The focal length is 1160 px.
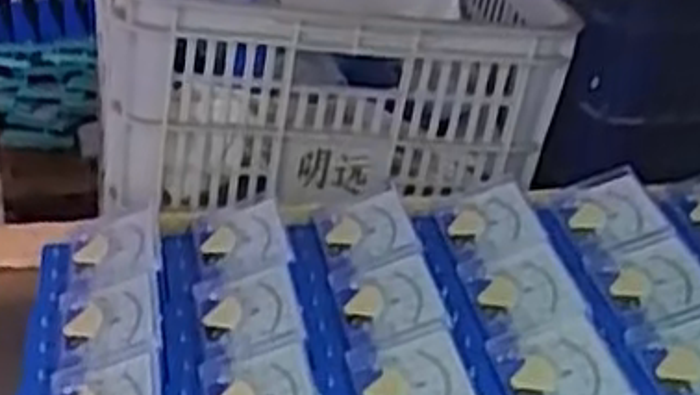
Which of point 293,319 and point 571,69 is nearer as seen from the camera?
point 293,319

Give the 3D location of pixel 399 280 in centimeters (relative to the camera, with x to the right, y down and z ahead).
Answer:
(3.3, 5.7, 80.8)

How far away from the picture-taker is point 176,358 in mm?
760

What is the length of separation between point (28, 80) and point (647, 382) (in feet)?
4.299

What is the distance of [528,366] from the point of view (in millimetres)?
743

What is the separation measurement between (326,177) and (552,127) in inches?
7.90

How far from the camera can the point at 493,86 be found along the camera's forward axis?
3.331 feet

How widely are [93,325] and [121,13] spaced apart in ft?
0.959

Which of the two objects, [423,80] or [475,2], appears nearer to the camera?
[423,80]

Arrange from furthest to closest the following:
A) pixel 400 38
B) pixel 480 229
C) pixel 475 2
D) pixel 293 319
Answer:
pixel 475 2, pixel 400 38, pixel 480 229, pixel 293 319

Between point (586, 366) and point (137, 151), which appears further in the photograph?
point (137, 151)

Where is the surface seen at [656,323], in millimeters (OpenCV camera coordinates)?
(201, 83, 793)

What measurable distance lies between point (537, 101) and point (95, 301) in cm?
44.5

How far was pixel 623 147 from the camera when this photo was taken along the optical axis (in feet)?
3.407

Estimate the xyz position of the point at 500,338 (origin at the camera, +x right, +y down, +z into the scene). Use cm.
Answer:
(9.6, 9.0, 76.4)

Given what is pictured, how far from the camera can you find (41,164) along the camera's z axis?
1675 mm

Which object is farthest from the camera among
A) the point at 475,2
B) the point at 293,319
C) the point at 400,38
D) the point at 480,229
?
the point at 475,2

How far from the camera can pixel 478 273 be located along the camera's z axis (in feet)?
2.743

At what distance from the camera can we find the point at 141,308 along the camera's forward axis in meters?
0.760

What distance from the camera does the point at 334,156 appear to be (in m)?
1.027

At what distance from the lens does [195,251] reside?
84.8 centimetres

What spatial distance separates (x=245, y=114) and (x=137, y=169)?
0.370ft

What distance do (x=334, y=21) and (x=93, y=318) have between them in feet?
1.040
